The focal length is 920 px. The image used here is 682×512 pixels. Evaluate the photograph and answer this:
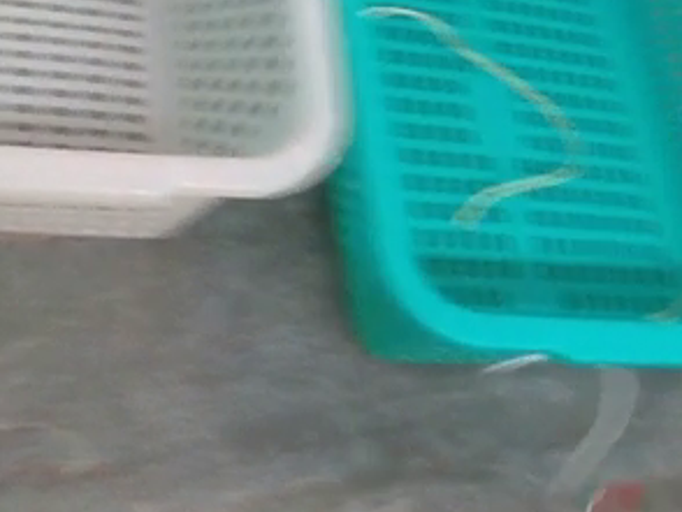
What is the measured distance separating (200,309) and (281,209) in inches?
2.60

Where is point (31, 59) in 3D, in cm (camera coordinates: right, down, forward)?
(-13.6, -8.6, 40.4)

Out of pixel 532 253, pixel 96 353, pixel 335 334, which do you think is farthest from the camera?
pixel 532 253

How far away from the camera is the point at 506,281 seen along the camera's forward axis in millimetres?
442

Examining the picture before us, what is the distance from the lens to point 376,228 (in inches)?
11.93

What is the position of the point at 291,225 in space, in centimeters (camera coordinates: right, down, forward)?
(-2.3, -1.3, 41.8)

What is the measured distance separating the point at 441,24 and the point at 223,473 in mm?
279

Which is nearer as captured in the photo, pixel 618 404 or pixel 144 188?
pixel 144 188

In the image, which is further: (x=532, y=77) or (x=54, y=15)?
(x=532, y=77)

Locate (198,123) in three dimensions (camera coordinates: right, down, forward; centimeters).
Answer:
(-6.1, -5.5, 39.3)

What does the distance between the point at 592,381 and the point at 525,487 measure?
2.74 inches

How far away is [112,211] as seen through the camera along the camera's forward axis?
1.092 ft

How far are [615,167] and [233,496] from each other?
0.922ft

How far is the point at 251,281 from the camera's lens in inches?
15.63

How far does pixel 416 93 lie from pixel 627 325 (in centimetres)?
19.9

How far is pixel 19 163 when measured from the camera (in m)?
0.266

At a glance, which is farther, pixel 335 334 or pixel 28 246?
pixel 335 334

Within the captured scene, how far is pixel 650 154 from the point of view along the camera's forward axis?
0.519m

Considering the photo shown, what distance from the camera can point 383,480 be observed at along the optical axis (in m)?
0.374

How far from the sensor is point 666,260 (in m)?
0.486

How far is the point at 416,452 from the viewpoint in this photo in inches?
15.19

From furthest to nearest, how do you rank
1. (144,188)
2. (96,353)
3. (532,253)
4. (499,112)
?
(499,112), (532,253), (96,353), (144,188)

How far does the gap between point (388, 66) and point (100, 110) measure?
0.499 ft
